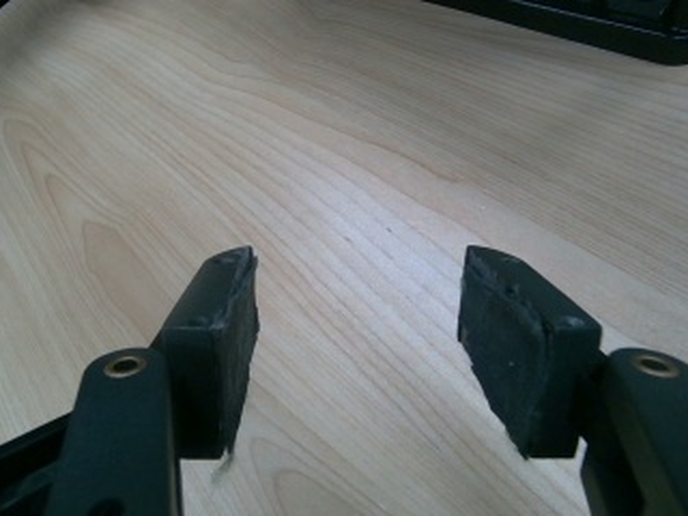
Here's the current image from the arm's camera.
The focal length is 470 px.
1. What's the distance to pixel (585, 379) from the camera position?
about 7.2 cm
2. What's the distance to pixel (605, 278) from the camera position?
about 16.3 cm
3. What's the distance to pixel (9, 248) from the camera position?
about 25.6 cm
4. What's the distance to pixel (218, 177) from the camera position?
about 23.6 cm
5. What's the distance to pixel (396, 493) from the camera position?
about 14.9 cm
